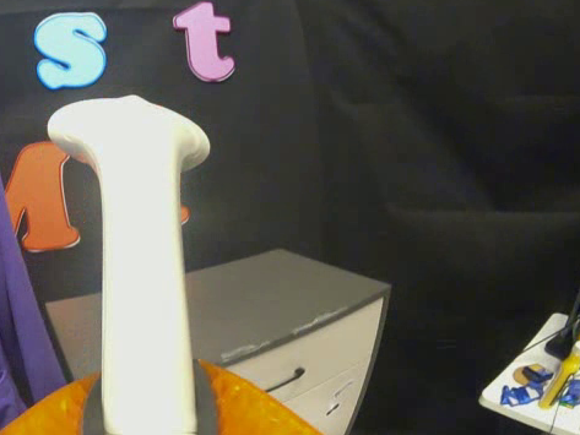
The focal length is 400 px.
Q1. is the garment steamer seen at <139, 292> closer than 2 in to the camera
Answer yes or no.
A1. No

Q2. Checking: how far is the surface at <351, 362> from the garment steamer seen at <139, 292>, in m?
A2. 0.701 m

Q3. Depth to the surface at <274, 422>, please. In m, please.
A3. 0.100 m

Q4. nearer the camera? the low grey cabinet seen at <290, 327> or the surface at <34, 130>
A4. The low grey cabinet seen at <290, 327>

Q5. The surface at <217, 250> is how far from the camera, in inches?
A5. 49.4 in

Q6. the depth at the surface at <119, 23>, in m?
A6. 0.951 m

